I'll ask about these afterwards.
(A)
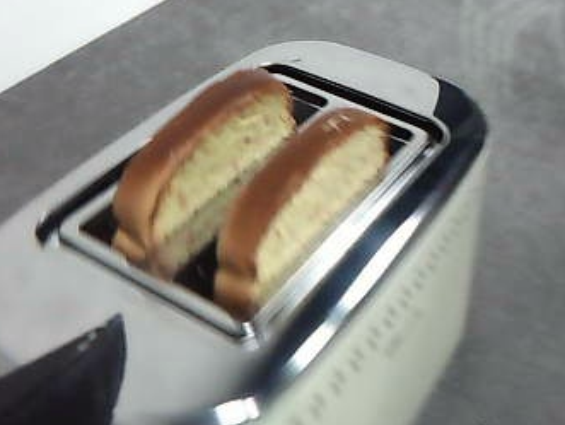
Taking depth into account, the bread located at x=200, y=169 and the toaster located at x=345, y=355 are 10.1 centimetres apart.
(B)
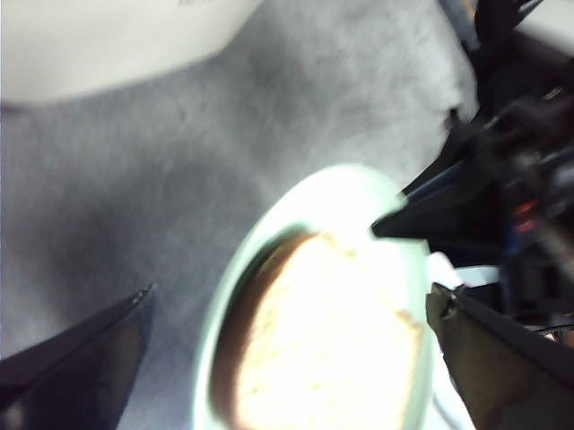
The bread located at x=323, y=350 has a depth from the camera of 16.3 centimetres.
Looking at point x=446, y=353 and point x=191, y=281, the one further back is point x=191, y=281.
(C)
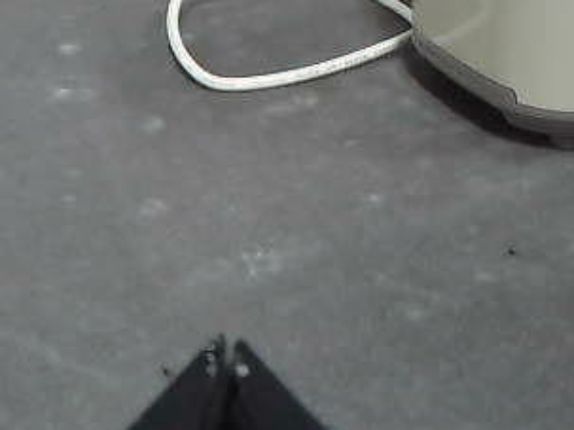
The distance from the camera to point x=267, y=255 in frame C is 36.2 centimetres.
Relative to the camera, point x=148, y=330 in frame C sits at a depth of 32.6 centimetres.
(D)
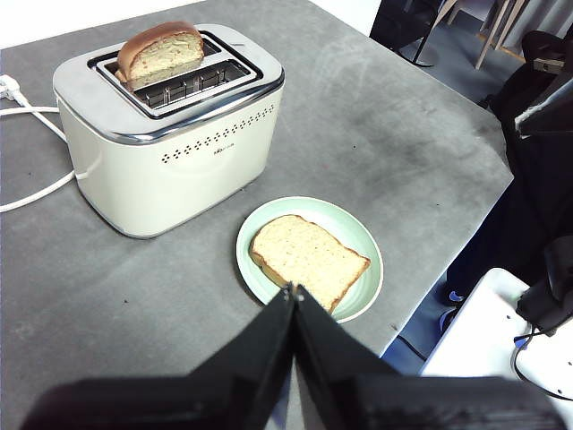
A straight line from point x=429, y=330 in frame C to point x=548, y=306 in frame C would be 4.5 centimetres long.
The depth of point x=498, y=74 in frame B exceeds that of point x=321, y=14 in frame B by 16.2 centimetres.
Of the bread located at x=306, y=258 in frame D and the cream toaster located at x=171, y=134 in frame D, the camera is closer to the cream toaster.
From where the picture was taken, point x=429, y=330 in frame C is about 31.7 centimetres away.
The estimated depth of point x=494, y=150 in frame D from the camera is 82.4 centimetres.
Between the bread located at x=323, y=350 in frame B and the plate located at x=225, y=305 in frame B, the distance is 4.7 centimetres.
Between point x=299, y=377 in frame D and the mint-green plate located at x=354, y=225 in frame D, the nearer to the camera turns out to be point x=299, y=377 in frame D.
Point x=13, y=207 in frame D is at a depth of 51.4 centimetres.
